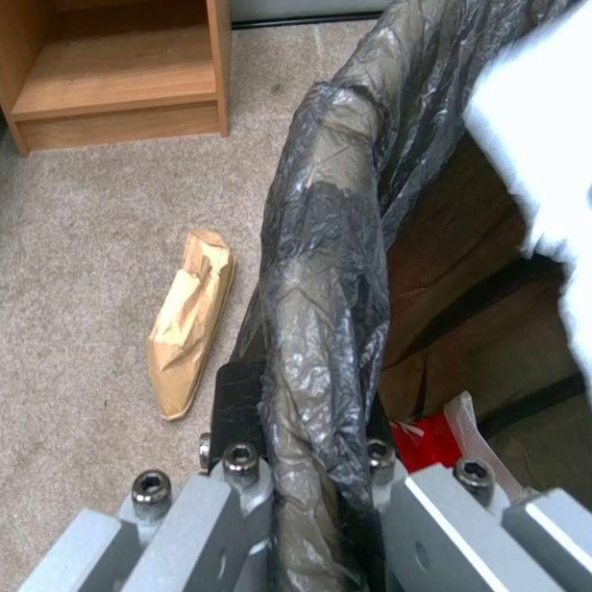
### How wide do my fingers need to spread to hold the flat tan paper scrap at (191, 322) (meters)? Reply in plain English.
About 0.072 meters.

### Please tell me the depth of the flat tan paper scrap at (191, 322) as seen from the camera. Answer in meters. Reply in plain English.
About 0.545 meters.

